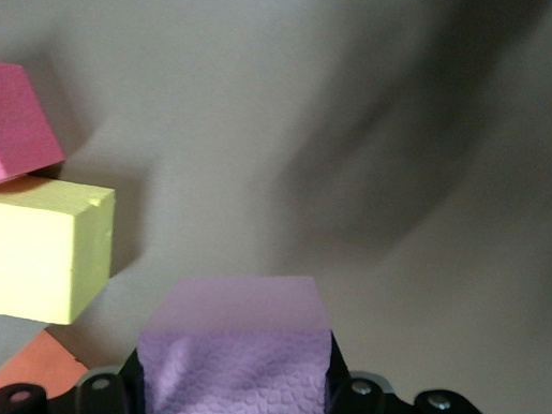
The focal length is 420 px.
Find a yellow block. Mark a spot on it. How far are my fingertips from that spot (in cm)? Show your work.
Where the fingertips would meet: at (240, 360), depth ≈ 16.4 cm
Yellow block: at (33, 235), depth ≈ 20.7 cm
Forward = object depth − fingertip depth = 20.7 − 16.4 = 4.3 cm
Right of the fingertips ≈ -10.7 cm
Down from the fingertips ≈ -4.6 cm
Total distance = √(forward² + right² + down²) = √(4.3² + (-10.7)² + (-4.6)²) = 12.4 cm
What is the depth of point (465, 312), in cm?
28.0
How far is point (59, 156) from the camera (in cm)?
25.3
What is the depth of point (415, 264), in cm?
27.2
